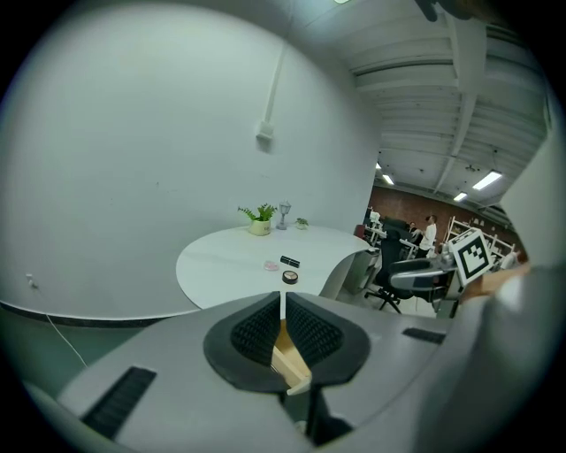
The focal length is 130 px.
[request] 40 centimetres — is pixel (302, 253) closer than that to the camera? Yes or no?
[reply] No.
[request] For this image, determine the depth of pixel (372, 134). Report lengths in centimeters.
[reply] 149.8 centimetres.
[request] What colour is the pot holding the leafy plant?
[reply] Yellow-green
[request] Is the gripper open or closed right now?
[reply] Slightly open
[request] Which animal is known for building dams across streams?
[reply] The beaver
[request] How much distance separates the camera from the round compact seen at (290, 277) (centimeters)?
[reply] 39.4 centimetres.
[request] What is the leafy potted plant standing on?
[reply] A white table
